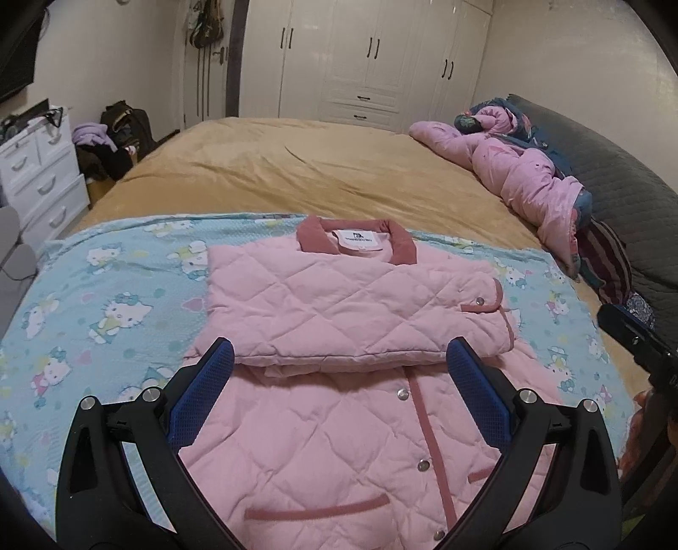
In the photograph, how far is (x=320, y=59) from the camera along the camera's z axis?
180.0 cm

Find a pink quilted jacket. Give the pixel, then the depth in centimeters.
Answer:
[351, 305], 32.2 centimeters

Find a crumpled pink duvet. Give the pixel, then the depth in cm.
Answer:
(521, 169), 80.0 cm

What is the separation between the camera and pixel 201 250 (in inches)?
17.72

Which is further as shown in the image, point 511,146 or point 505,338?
point 511,146

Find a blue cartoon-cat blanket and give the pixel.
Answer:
(114, 296)

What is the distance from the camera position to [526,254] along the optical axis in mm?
635

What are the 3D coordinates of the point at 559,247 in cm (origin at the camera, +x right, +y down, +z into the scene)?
(74.6, -7.6, 64.5)

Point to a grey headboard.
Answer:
(614, 169)

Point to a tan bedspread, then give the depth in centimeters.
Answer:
(318,169), 81.1 centimeters

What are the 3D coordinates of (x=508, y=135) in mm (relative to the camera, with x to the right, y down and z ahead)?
(941, -743, 1072)

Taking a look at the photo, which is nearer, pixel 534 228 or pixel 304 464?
pixel 304 464

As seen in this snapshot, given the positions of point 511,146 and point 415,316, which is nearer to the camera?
point 415,316

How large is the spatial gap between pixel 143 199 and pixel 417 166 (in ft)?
3.432

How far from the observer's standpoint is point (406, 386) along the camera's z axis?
30.1cm

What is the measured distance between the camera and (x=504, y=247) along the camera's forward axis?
2.129 feet

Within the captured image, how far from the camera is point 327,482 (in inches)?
7.66

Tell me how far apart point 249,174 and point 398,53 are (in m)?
2.229

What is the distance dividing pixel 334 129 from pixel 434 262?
1158 millimetres

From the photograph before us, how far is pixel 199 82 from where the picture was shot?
6.615 feet

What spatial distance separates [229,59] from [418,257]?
104.28 inches

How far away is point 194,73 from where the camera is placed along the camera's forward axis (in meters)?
1.952
